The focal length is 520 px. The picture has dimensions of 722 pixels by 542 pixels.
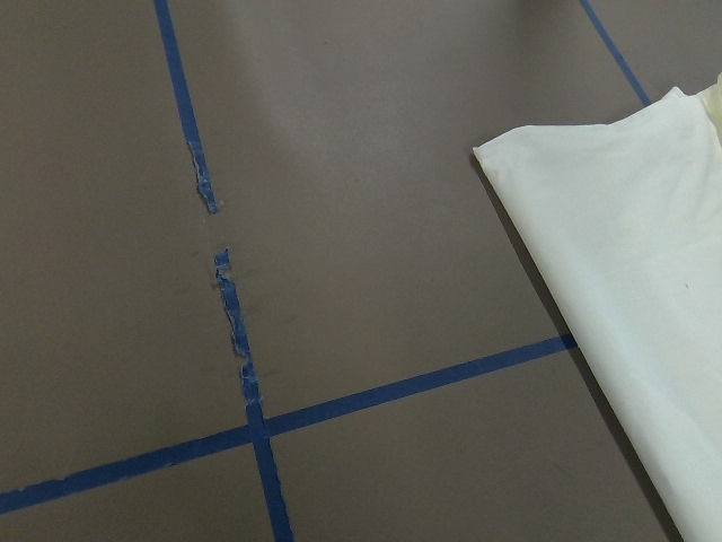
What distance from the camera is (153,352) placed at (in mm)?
302

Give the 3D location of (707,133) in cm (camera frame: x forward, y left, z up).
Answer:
(47.3, -31.4, 12.7)

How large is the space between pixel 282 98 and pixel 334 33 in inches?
3.41

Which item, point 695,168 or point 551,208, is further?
point 695,168

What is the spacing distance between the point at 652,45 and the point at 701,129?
103mm

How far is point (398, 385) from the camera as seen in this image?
32.1 centimetres

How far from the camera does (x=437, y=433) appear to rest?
314 millimetres

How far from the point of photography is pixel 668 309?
37.7cm

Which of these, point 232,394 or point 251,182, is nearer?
point 232,394

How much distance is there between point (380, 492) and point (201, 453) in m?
0.10

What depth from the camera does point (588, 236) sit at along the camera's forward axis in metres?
0.40

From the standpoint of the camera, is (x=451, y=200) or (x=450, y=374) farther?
(x=451, y=200)

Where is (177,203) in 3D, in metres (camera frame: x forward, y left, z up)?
(0.344, 0.121, 0.046)

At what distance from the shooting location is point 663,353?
359 mm

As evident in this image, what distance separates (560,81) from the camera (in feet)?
1.52

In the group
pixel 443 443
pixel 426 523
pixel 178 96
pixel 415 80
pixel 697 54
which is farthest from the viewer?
pixel 697 54

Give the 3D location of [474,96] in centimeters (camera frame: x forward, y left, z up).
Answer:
(43.7, -9.4, 14.8)

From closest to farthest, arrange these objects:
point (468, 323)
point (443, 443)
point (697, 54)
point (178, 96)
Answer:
1. point (443, 443)
2. point (468, 323)
3. point (178, 96)
4. point (697, 54)

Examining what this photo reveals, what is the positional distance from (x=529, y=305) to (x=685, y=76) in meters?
0.32

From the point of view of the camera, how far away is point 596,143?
43.9 cm

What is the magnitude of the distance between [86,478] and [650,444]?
0.33 meters

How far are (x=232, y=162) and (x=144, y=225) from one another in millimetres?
74

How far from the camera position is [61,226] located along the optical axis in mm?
323
